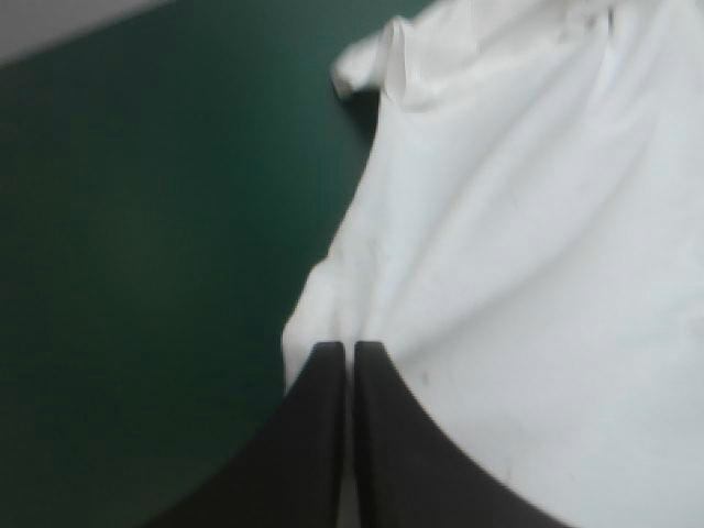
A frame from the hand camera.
How far into the scene is the spot at pixel x=278, y=438, counting from the camera?
A. 0.125 m B. 0.194 m C. 0.081 m D. 0.299 m
Answer: C
Tell me how far into the scene the spot at pixel x=209, y=493 sits, measured from the camera.
A. 0.067 m B. 0.018 m C. 0.035 m D. 0.010 m
Answer: A
what's the real distance the spot at pixel x=278, y=438 to the spot at pixel x=209, y=493
Answer: 0.016 m
The spot at pixel x=420, y=448 is less than 0.2 m from camera, true?
A. No B. Yes
Answer: B
When you look at this photo, can you tell me which of the two, the spot at pixel x=309, y=463 or the spot at pixel x=322, y=396, is positioned farther away from the camera that took it?
A. the spot at pixel x=309, y=463 B. the spot at pixel x=322, y=396
Answer: B
